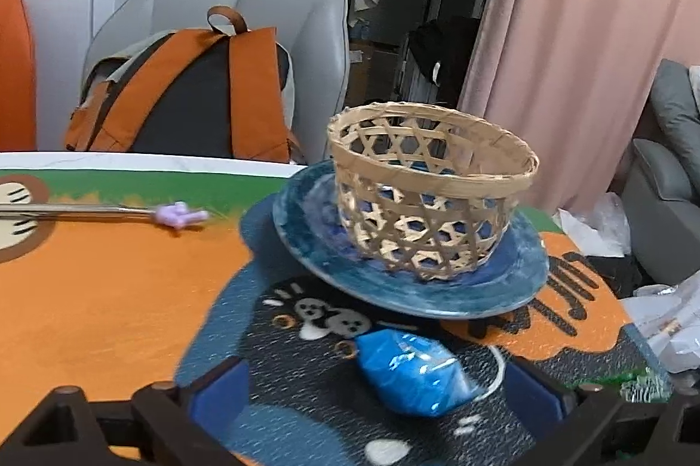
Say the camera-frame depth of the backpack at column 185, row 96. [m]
0.523 meters or so.
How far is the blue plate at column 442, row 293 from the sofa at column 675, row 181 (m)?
Looks like 1.694 meters.
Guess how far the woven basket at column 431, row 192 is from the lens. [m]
It's about 0.188 meters away.
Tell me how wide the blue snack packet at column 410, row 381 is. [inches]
Close to 1.8 inches.
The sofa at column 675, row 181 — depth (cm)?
That's 143.7 centimeters.
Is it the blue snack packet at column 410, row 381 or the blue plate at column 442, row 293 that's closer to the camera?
Should be the blue snack packet.
